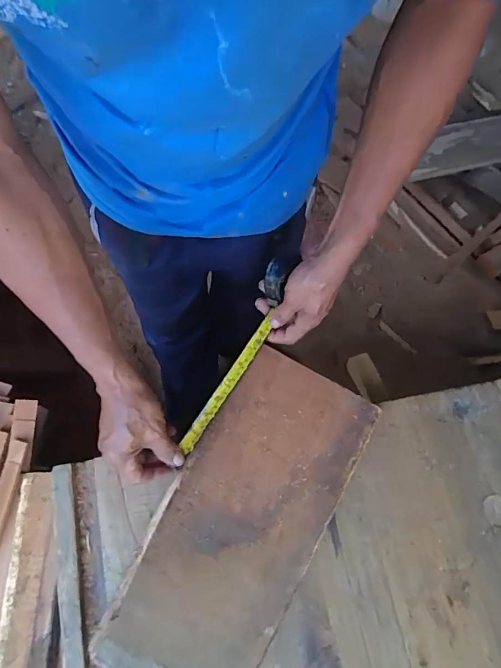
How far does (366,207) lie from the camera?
418 mm

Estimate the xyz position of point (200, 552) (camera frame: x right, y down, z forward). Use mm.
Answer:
(-57, 247, 426)

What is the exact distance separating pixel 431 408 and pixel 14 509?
0.66 meters

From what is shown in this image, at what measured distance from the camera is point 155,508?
45.7 centimetres

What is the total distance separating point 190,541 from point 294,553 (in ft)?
0.39

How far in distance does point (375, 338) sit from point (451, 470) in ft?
2.74

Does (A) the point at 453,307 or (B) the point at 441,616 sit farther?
(A) the point at 453,307

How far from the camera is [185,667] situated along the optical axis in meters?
0.38

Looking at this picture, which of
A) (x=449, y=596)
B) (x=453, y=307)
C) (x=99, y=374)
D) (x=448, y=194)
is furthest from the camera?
(x=448, y=194)

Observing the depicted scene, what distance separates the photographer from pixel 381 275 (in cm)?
132.1

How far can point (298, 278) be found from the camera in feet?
1.51

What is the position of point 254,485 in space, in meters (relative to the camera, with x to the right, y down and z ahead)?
(0.004, 0.179, 0.448)

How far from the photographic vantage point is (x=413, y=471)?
1.579ft

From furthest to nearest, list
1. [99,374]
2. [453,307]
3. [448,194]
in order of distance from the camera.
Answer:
[448,194] → [453,307] → [99,374]

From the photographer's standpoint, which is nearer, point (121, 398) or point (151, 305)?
point (121, 398)

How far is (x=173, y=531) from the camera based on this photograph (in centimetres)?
43.4

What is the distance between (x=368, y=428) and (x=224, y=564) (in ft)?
0.76

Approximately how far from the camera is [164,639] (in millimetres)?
392

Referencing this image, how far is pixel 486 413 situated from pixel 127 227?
53.9 centimetres

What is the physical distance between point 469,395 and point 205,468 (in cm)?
35.3

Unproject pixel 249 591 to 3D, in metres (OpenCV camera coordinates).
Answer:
(-0.002, 0.283, 0.413)

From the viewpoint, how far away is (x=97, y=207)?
21.43 inches
